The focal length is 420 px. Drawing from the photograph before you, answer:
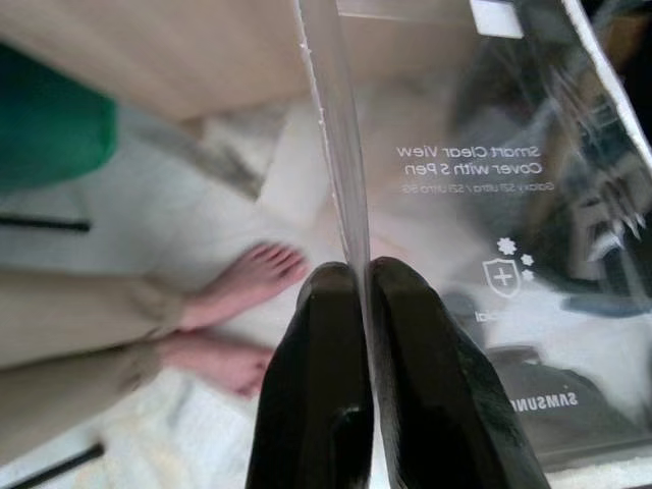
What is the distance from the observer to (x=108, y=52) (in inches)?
19.53

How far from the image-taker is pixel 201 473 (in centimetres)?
73.1

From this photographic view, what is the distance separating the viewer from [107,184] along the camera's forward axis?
0.857 m

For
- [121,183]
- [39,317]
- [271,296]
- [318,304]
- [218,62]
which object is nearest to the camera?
[318,304]

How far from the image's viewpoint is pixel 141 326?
0.569m

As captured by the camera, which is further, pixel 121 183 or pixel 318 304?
pixel 121 183

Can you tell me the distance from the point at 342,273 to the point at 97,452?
0.912m

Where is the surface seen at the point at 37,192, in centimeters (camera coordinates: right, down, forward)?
(-63.4, -10.6, 88.3)

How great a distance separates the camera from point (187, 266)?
799 millimetres

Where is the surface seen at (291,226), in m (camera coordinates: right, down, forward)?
(-0.070, -0.026, 0.723)

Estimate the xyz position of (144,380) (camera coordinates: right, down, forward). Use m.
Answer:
(-0.278, 0.206, 0.609)

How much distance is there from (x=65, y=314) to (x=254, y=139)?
43.4 cm

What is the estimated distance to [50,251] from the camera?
34.47 inches

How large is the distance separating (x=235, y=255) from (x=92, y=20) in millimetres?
422

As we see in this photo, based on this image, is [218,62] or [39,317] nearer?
[39,317]

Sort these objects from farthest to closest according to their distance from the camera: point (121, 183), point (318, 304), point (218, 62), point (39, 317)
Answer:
1. point (121, 183)
2. point (218, 62)
3. point (39, 317)
4. point (318, 304)

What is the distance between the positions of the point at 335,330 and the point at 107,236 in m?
0.916

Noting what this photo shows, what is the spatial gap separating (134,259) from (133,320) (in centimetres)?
32.8

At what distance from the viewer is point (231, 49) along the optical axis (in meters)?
0.535

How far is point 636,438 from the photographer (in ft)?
0.337

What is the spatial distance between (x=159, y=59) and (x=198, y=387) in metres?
0.541

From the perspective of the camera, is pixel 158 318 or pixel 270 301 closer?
pixel 158 318

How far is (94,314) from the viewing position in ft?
1.619
